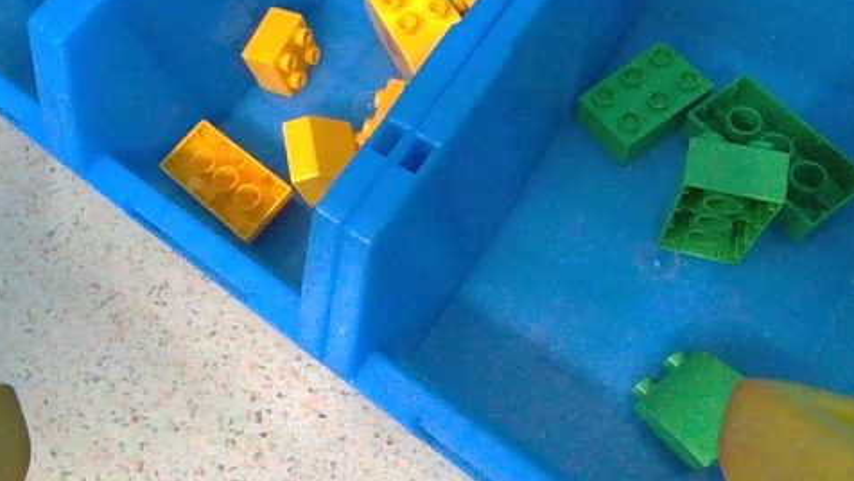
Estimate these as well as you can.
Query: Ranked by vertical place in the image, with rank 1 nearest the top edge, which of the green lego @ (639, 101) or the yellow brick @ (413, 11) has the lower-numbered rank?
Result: the yellow brick
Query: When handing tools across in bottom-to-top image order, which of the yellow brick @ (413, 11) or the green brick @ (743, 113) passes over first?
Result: the green brick
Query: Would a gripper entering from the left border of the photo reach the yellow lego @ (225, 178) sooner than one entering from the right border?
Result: yes
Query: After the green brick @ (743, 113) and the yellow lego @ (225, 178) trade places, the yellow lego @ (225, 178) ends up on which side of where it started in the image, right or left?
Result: right
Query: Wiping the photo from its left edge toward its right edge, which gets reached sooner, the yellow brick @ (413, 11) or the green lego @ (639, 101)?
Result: the yellow brick
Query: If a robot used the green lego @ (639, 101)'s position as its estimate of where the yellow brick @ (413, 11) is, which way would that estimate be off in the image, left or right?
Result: right
